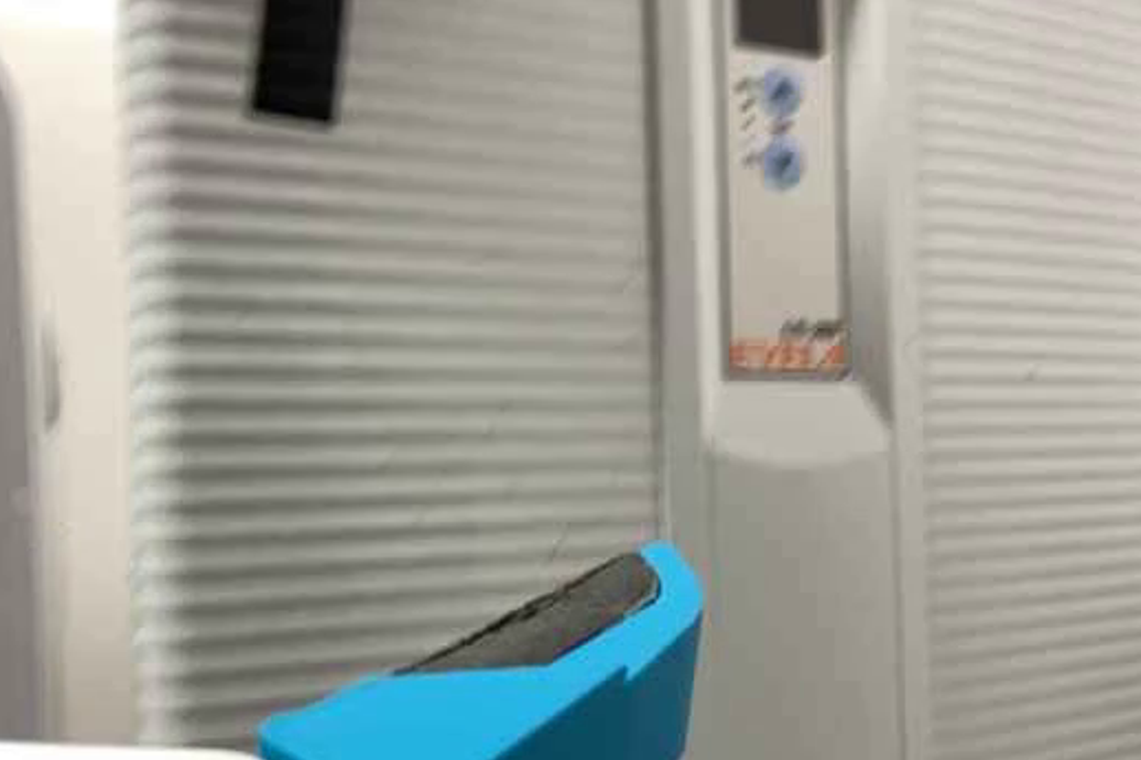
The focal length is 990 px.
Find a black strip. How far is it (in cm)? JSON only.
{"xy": [300, 38], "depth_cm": 17.2}
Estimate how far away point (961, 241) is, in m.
0.208
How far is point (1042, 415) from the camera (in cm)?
21.1
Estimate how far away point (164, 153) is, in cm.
16.6
